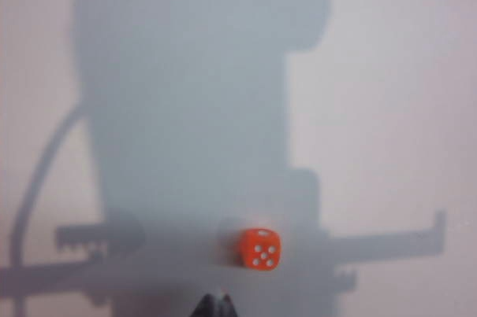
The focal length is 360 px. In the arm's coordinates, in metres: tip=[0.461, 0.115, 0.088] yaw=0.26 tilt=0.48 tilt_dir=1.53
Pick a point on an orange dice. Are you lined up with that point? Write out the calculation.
Orange dice: pixel (260, 243)
Spot straight below the gripper: (212, 244)
Offset right in the image ≈ 0.018 m
Offset up in the image ≈ 0.004 m
Image right, in the arm's axes = (cos(yaw), sin(yaw)) = (cos(0.26), sin(0.26)) = (0.966, 0.257)
Image up, in the arm's axes = (-sin(yaw), cos(yaw)) = (-0.257, 0.966)
Move = offset right * image right + offset up * image up = 0.018 * (0.966, 0.257) + 0.004 * (-0.257, 0.966) = (0.016, 0.008) m
Goal = tip + move = (0.461, 0.115) + (0.016, 0.008) = (0.477, 0.123) m
Distance to move = sqrt(0.016^2 + 0.008^2) = 0.018 m
Lined up (within 0.02 m)? 0.018 < 0.02, so yes
